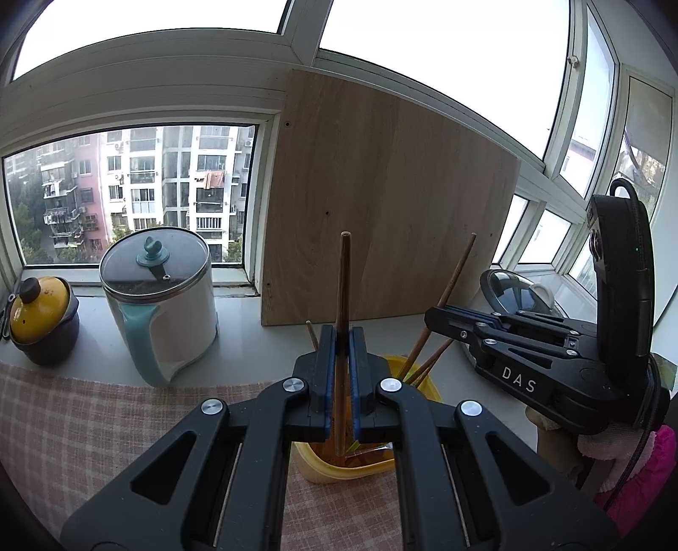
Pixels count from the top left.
**Question:** Work out how far the spot at pixel x=211, y=176 is from the spot at pixel x=137, y=263.
A) 14.0in B) 8.4in C) 23.5in
**Answer:** B

**Question:** Work out how far the spot at pixel x=390, y=313 is from the spot at pixel x=157, y=149.
A) 15.1in B) 30.7in C) 43.7in D) 21.6in
**Answer:** D

**Question:** Work out how far the spot at pixel x=188, y=400 is from the spot at pixel x=200, y=154.
A) 27.2in B) 15.2in
**Answer:** B

**Question:** Can you tell how far the spot at pixel x=137, y=263 is from the camera?
A) 10.3in B) 7.0in
**Answer:** A

**Question:** camera to the spot at pixel x=188, y=400 longer than camera to the spot at pixel x=211, y=176?
A) Yes B) No
**Answer:** B

**Question:** How far is the spot at pixel x=529, y=386 from me, looking through this camera?
A) 3.2in B) 6.8in
**Answer:** A

